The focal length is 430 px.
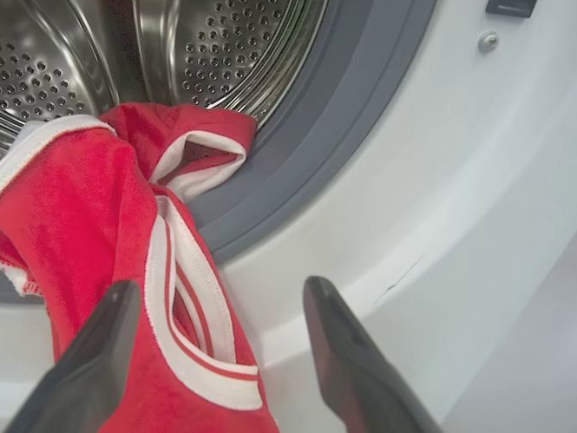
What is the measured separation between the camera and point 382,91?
0.660ft

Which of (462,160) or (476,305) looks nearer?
(462,160)

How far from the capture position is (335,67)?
18.8 centimetres

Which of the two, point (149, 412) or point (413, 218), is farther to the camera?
point (413, 218)

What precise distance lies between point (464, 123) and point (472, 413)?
493mm

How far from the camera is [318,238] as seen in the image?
0.786 feet

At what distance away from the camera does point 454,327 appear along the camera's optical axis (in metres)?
0.294

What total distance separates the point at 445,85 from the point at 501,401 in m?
0.546

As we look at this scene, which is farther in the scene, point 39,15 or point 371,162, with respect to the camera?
point 39,15

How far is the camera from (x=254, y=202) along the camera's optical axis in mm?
215

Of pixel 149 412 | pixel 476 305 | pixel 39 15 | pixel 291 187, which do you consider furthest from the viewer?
pixel 39 15

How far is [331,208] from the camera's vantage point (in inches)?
9.10

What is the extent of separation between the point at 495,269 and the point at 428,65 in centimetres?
13.3

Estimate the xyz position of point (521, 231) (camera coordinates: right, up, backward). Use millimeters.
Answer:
(126, -9, -253)

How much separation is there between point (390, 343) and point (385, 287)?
55mm

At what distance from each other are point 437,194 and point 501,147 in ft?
0.116

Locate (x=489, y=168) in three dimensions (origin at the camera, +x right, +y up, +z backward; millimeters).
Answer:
(97, 23, -225)

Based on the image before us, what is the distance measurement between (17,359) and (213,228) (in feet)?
0.487

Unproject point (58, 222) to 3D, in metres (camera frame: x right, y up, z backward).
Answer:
(-0.097, -0.003, -0.167)

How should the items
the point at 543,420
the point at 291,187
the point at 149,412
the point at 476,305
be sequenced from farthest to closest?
1. the point at 543,420
2. the point at 476,305
3. the point at 291,187
4. the point at 149,412

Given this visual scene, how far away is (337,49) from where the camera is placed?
185mm

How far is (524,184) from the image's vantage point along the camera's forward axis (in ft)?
0.764

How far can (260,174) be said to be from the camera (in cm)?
20.9
